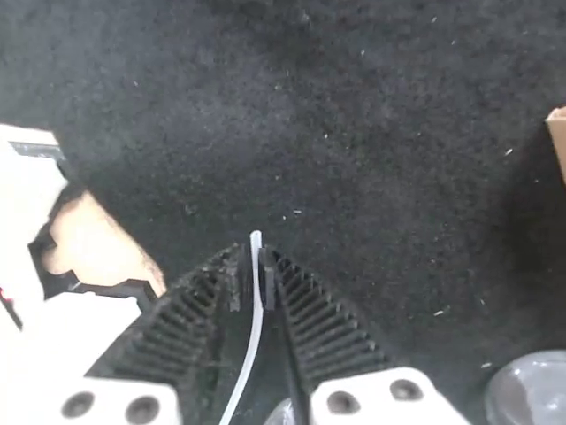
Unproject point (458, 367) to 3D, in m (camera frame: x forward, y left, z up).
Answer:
(0.152, -0.069, -0.060)

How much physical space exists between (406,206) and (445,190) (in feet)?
0.046

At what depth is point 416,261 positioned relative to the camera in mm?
144

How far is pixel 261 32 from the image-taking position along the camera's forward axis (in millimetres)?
131

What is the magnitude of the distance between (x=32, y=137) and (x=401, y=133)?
12.4cm

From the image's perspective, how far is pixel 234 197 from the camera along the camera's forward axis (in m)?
0.143

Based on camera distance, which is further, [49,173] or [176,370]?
[49,173]

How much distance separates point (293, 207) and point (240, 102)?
40 millimetres

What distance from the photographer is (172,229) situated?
0.146 metres

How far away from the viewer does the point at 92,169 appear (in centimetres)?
14.3

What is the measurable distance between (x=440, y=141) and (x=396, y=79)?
0.026 metres

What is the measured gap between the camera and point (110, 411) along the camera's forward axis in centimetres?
7.2

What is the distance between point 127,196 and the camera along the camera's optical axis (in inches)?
5.68

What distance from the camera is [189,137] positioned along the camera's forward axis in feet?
0.455

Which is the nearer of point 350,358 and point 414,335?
point 350,358

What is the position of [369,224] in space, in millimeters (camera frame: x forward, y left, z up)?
(142, -33, -6)

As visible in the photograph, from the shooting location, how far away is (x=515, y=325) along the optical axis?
14.7cm

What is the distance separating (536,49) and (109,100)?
14.1cm

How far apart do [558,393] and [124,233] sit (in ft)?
0.519

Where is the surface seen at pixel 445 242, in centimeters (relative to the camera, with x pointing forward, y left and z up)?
(14.2, -6.0, -1.2)

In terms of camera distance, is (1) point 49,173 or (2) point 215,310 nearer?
(2) point 215,310
